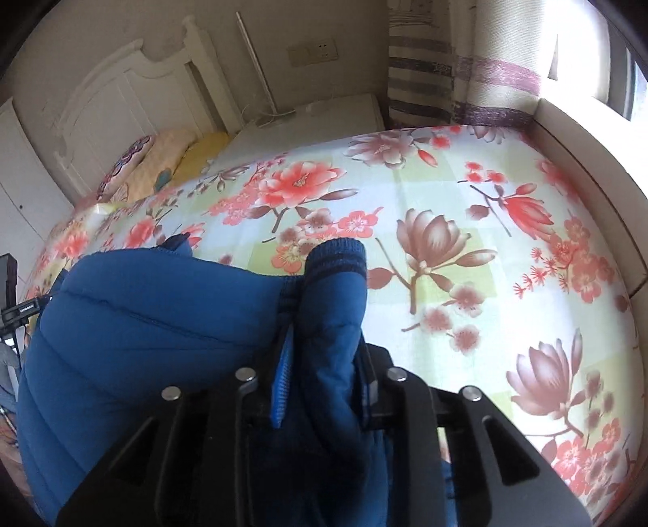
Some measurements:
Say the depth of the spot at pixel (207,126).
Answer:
84.9 cm
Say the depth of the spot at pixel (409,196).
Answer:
18.4 cm
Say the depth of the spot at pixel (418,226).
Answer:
16.6 cm
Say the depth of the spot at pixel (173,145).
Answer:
78.3 cm
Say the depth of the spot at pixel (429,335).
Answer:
12.3 cm
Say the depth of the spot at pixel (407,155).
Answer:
21.7 cm
